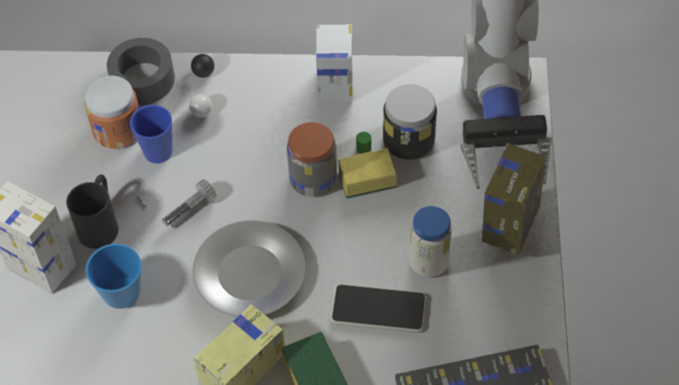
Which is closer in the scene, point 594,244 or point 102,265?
point 102,265

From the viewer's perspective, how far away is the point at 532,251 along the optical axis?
82.69 inches

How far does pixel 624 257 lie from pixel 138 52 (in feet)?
3.805

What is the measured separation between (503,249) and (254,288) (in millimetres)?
400

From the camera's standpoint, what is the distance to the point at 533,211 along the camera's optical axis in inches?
81.04

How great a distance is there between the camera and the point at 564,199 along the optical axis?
2904 millimetres

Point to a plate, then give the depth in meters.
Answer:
(248, 267), 2.089 meters

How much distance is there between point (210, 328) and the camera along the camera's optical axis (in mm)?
2033

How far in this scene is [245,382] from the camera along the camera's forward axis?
76.63 inches

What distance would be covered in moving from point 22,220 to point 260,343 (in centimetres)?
40.0

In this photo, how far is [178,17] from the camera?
10.580 ft

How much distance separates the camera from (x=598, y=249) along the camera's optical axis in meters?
2.831

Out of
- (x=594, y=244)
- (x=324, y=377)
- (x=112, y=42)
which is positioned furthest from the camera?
(x=112, y=42)

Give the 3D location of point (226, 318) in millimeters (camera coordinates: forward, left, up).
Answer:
(2043, 177, -196)

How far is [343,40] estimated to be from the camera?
7.218ft

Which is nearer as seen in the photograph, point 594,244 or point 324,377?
point 324,377

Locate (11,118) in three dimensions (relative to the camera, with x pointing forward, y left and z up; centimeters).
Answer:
(227.0, 56.9, 12.9)

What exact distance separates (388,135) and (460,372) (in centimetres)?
43.1
